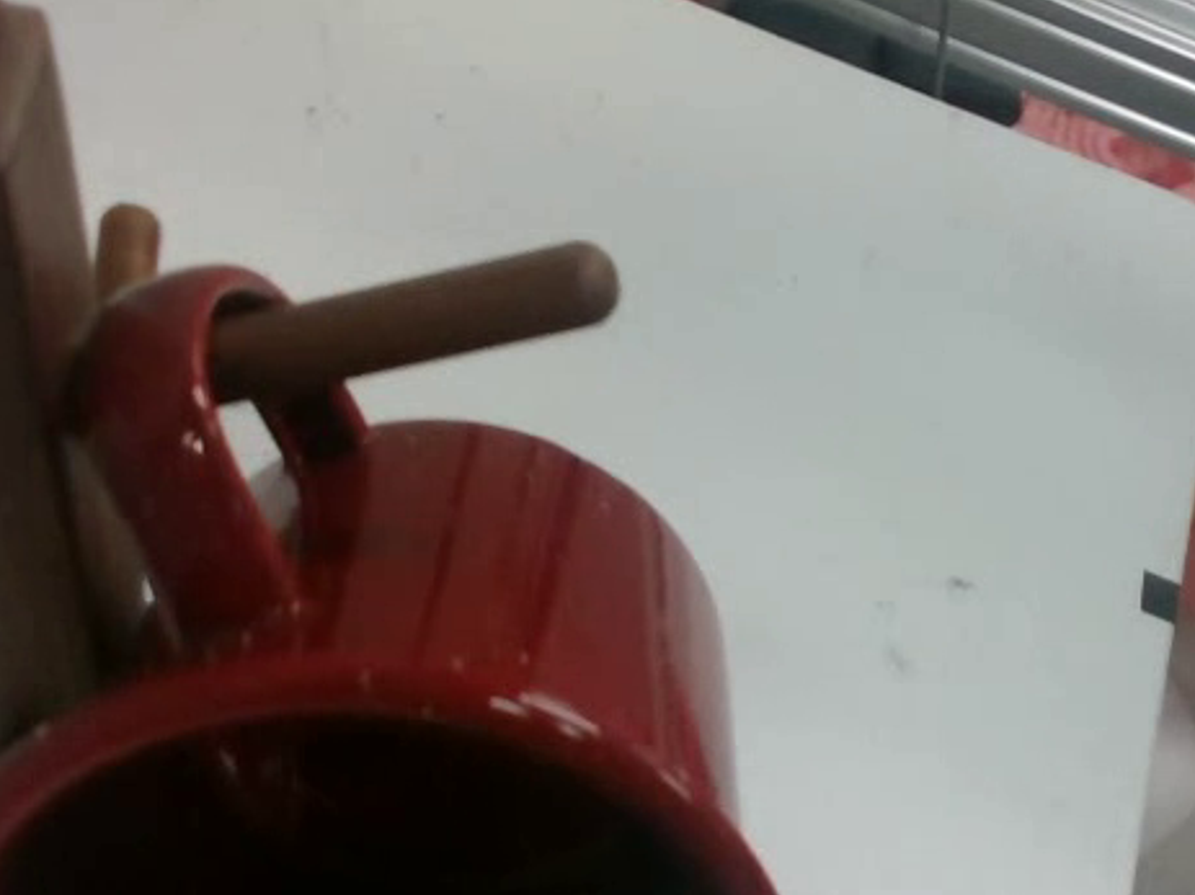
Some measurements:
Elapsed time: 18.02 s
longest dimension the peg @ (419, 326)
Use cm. 4.6
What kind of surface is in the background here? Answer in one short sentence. It is a plain white surface with a few small dark marks.
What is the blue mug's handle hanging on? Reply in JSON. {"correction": "The mug is red, not blue.", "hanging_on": "a wooden peg"}
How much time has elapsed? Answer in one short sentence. The elapsed time is 18.02 s.
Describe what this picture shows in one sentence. A shiny red mug hangs by its handle from a wooden peg on a wooden stand, above a white surface.
